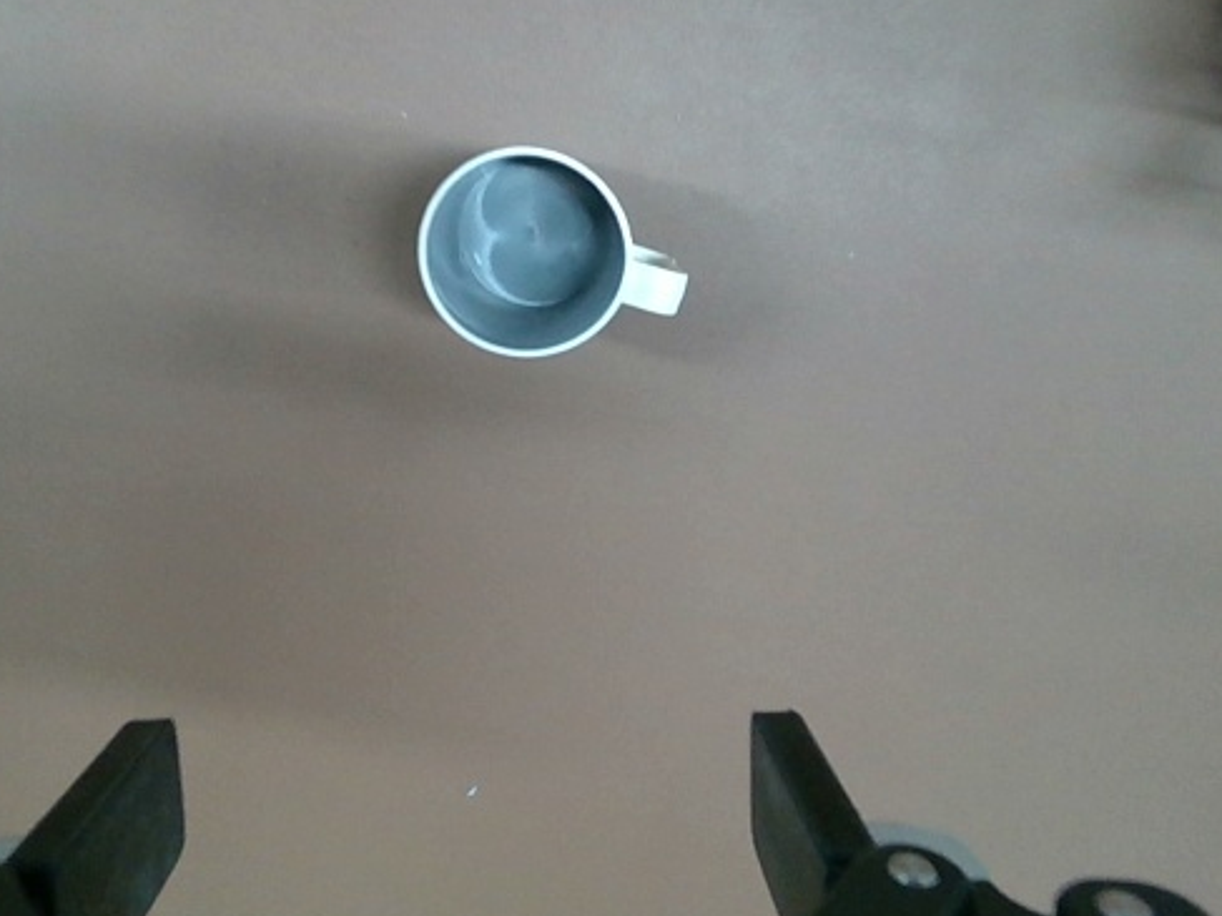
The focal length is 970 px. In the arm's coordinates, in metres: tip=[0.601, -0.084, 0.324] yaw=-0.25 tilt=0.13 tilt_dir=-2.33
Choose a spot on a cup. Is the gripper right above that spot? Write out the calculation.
Cup: at (528, 247)
Going straight down, the gripper lands at: (544, 349)
Gap right in the image: about -0.008 m
Gap up in the image: about 0.051 m
Image right, in the arm's axes = (cos(yaw), sin(yaw)) = (cos(-0.25), sin(-0.25)) = (0.969, -0.247)
Image up, in the arm's axes = (-sin(yaw), cos(yaw)) = (0.247, 0.969)
Move = gap right * image right + gap up * image up = -0.008 * (0.969, -0.247) + 0.051 * (0.247, 0.969) = (0.005, 0.051) m
Goal = tip + move = (0.601, -0.084) + (0.005, 0.051) = (0.606, -0.033) m
Distance to move = sqrt(0.005^2 + 0.051^2) = 0.051 m
Lined up (within 0.02 m)? 0.051 >= 0.02, so no
